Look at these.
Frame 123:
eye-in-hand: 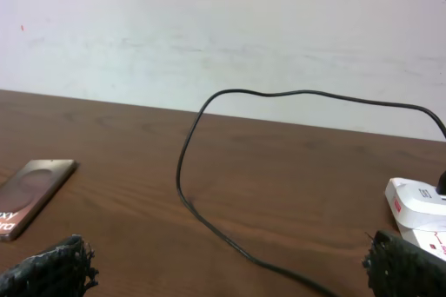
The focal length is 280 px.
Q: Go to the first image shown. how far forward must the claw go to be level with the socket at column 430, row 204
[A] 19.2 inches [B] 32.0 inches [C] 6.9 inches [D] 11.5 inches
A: [C]
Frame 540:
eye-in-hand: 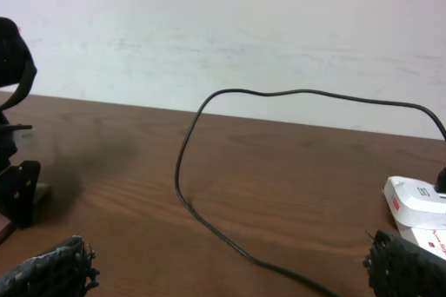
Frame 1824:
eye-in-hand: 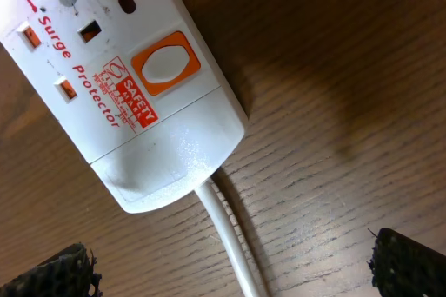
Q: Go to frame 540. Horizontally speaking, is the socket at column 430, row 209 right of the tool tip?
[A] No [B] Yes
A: [B]
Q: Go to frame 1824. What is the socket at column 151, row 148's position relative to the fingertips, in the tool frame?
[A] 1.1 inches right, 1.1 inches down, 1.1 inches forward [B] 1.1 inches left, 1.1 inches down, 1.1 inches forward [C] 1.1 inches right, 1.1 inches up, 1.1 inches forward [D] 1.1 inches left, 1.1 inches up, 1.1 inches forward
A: [D]
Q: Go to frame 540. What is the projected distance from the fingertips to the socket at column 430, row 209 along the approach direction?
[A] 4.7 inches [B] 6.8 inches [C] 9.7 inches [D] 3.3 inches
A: [B]
